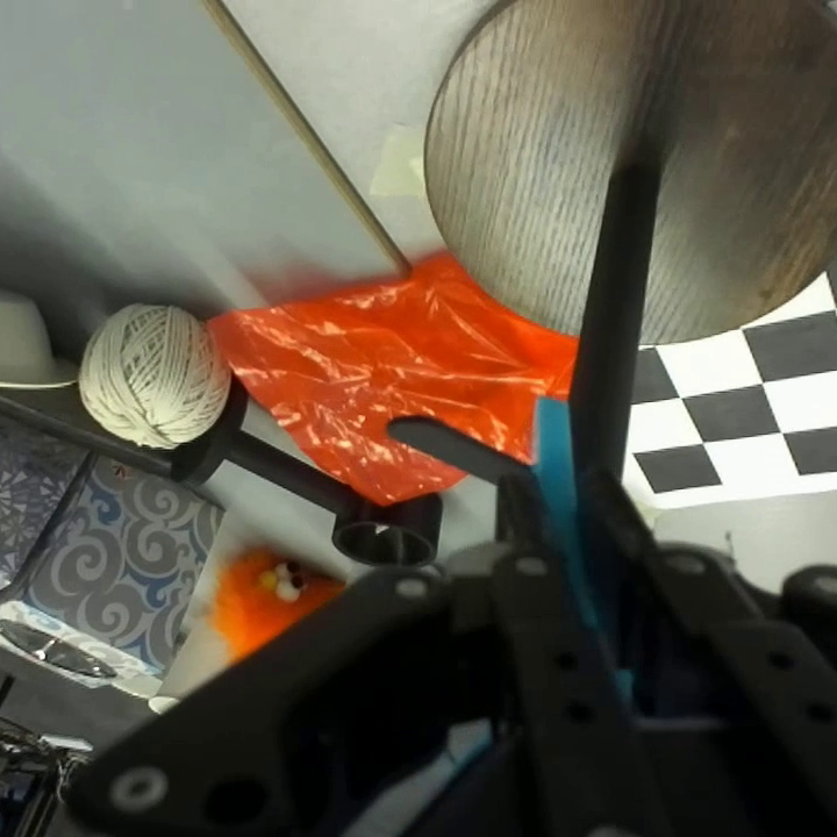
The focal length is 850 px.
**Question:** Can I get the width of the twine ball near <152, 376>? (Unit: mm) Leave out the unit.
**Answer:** 77

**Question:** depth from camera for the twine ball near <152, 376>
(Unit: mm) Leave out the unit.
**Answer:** 440

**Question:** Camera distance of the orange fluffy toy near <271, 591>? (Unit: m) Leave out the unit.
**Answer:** 0.673

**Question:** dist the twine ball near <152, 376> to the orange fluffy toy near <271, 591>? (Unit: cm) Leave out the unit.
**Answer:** 28.2

